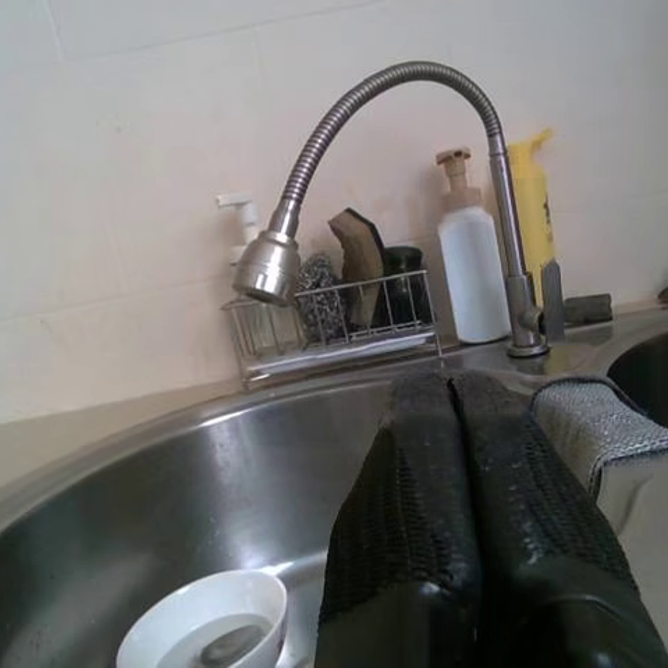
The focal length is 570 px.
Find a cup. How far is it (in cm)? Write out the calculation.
Position in the image: (205, 632)
Opposite edges: (139, 618), (287, 618)
Apparent size = 287 − 139 = 148 px
True size ≈ 11.0 cm
Depth = focal length × true size / apparent size = 570 × 11.0 / 148 = 42.4 cm
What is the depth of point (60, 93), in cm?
56.8
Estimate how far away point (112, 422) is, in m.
0.543
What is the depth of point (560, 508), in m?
0.061
